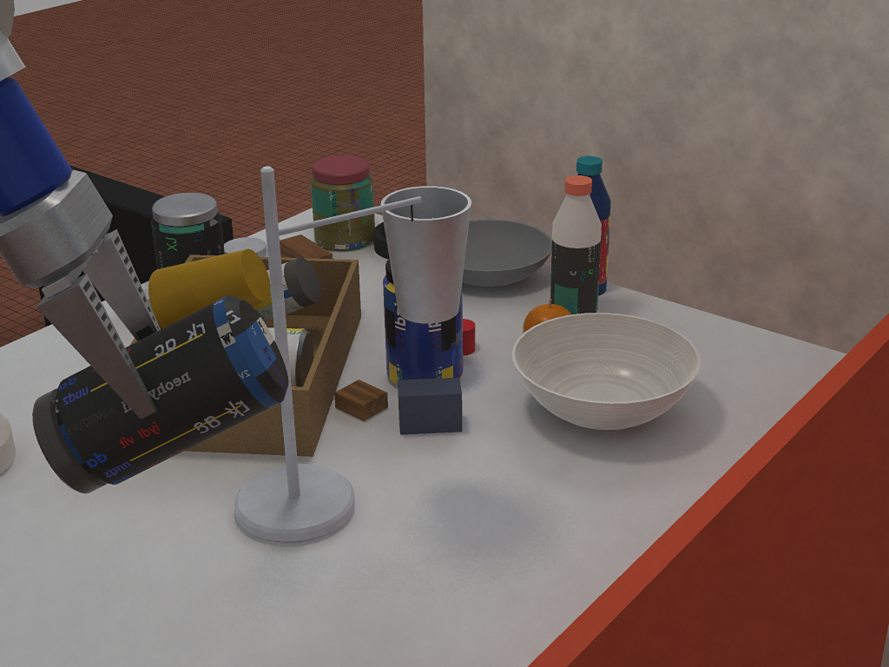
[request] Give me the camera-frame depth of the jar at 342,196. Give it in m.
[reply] 1.63
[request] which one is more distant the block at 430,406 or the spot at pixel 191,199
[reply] spot at pixel 191,199
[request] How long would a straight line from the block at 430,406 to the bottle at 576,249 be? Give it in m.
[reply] 0.28
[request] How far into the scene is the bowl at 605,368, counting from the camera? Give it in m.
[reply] 1.36
